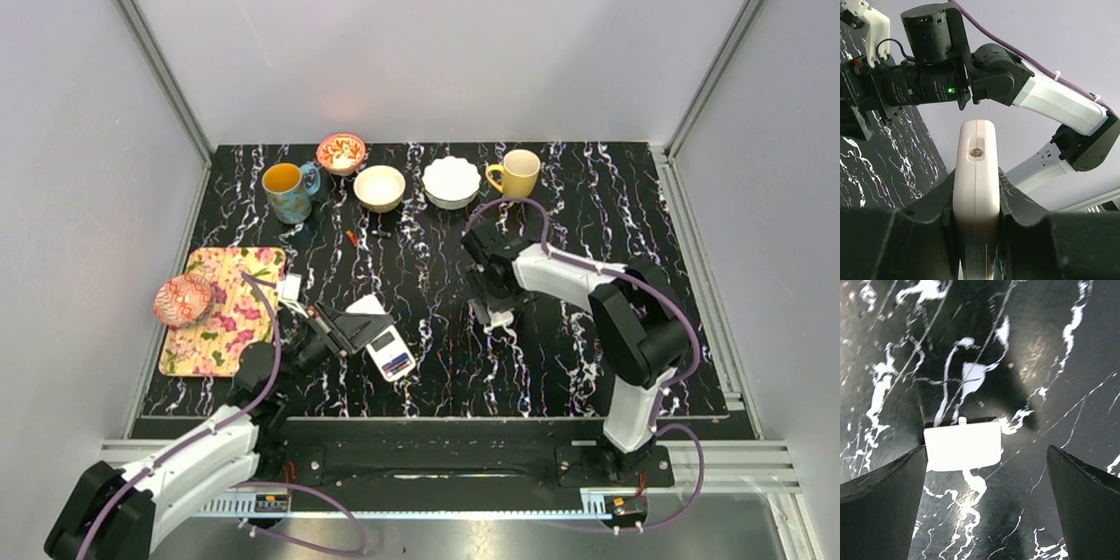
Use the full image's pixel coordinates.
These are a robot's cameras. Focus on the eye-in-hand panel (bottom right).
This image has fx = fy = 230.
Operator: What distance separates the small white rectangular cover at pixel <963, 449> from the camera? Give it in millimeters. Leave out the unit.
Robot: 154
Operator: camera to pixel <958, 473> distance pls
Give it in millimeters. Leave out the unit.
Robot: 169
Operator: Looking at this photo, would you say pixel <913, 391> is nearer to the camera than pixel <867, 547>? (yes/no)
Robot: no
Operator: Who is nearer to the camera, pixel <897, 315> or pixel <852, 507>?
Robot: pixel <852, 507>
